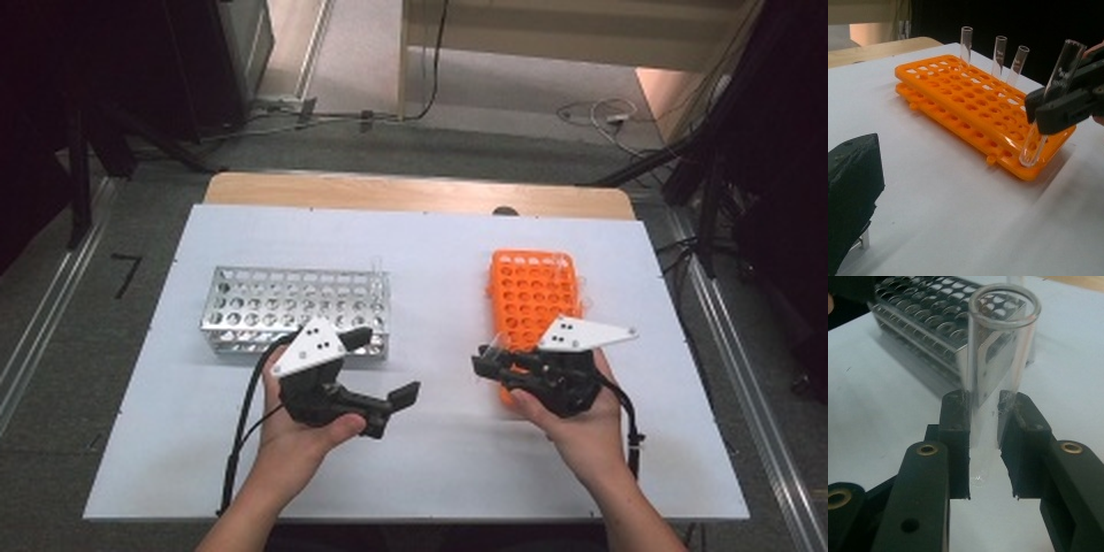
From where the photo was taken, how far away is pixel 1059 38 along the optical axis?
1.028 metres

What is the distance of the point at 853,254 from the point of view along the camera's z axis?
7.87 inches

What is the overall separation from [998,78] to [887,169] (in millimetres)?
211

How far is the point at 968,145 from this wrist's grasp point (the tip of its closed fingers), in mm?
221

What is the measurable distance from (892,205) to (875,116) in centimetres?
14.5

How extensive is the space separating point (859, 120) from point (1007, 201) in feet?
0.696

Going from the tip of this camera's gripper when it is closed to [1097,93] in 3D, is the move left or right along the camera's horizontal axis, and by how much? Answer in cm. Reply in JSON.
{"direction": "right", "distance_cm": 7.9}

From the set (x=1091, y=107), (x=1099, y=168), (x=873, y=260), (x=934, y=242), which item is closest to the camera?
(x=1091, y=107)

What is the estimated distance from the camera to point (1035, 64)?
114.5cm

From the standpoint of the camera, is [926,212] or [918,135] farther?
[918,135]

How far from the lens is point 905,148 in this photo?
0.304 metres

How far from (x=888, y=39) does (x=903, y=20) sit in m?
0.182

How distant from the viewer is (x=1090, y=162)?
0.354 metres

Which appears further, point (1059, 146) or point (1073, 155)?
point (1073, 155)

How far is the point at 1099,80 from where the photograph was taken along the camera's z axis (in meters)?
0.208

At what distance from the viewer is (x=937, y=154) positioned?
0.308m

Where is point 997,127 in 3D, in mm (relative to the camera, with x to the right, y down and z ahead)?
(38, -13, 299)

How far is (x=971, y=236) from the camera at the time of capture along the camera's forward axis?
0.758 feet

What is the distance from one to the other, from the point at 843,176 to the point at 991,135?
227 mm

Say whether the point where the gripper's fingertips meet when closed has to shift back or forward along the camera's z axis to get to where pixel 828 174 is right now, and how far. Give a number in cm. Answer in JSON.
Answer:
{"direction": "back", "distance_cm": 4.6}

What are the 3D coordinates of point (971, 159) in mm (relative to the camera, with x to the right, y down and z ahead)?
(7, 26, 312)

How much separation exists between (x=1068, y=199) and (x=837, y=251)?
276 mm

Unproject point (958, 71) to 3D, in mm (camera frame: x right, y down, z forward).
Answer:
(-11, -102, 388)

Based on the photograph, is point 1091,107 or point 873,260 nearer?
point 1091,107

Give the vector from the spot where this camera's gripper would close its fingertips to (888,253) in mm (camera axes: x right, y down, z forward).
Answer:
(-78, 92, 95)

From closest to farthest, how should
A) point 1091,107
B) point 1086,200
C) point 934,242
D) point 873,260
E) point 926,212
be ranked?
point 1091,107 < point 873,260 < point 934,242 < point 926,212 < point 1086,200

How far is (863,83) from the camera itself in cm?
39.7
